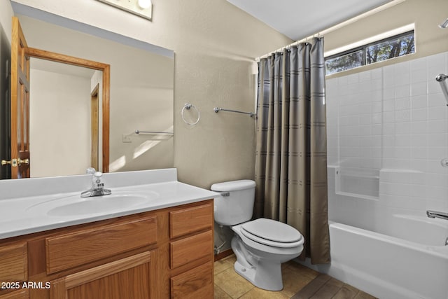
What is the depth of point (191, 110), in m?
1.78
